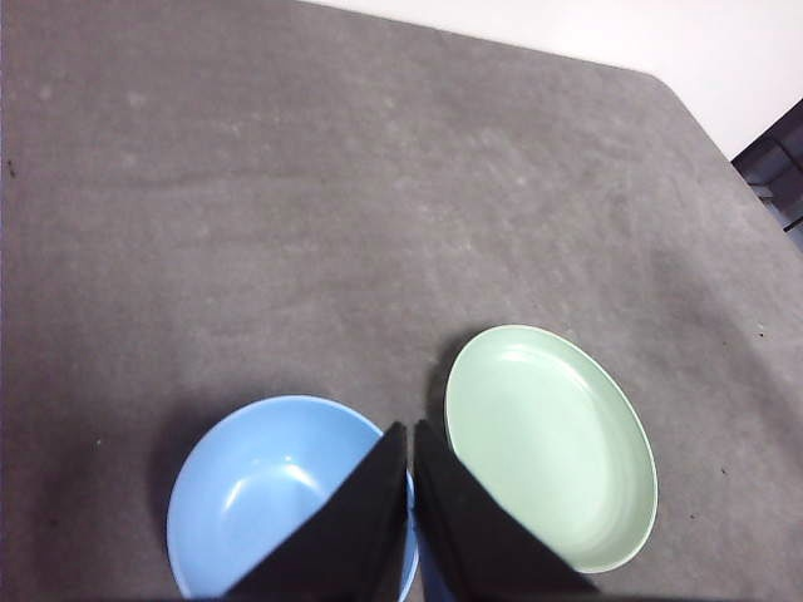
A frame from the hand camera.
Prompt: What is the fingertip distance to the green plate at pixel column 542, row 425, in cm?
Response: About 37.2 centimeters.

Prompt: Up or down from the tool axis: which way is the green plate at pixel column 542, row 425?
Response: Down.

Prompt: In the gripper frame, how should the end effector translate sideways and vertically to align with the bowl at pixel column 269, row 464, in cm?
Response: 8.9 centimeters to the left, 14.9 centimeters down.

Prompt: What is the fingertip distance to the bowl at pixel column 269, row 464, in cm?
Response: About 25.9 centimeters.

